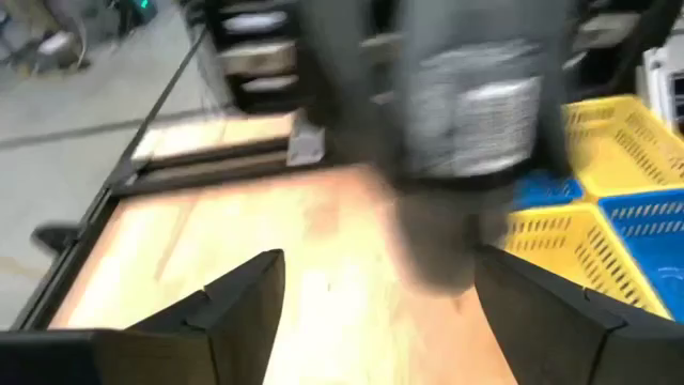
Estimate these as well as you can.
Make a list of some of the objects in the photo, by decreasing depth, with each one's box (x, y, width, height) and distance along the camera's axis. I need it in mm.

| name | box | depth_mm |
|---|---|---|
| yellow plastic basket | [566, 96, 118, 105] | 430 |
| yellow plastic basket | [504, 203, 167, 116] | 339 |
| blue plastic basket | [598, 189, 86, 133] | 337 |

